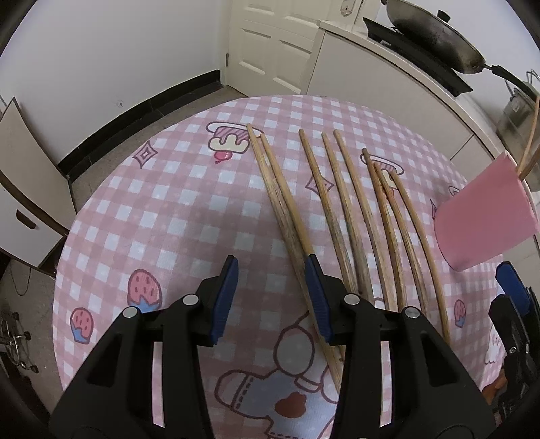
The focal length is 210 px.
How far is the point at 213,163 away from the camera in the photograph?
16.0 centimetres

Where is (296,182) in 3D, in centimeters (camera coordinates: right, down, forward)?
(1.9, -2.0, 16.3)

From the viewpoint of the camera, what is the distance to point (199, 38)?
3.205ft

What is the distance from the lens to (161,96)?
1130 mm

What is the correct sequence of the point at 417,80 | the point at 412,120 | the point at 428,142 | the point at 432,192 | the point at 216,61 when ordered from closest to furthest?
the point at 432,192
the point at 428,142
the point at 417,80
the point at 412,120
the point at 216,61

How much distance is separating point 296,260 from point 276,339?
53 millimetres

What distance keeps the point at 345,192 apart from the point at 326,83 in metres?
0.39

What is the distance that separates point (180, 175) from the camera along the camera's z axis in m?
0.15

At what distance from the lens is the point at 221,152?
167 mm

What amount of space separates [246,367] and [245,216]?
9.9cm

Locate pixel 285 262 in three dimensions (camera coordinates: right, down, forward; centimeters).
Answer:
(0.8, 3.5, 13.1)

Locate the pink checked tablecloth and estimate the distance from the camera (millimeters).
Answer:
[169, 220], 133 millimeters

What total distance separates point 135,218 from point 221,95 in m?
1.47

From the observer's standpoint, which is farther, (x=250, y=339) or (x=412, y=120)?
(x=412, y=120)

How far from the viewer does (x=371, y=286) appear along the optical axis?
13.0 cm

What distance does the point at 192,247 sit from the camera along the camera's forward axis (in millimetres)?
127

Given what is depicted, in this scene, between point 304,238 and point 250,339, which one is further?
point 304,238

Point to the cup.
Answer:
[486,220]

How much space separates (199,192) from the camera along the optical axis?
0.15 meters
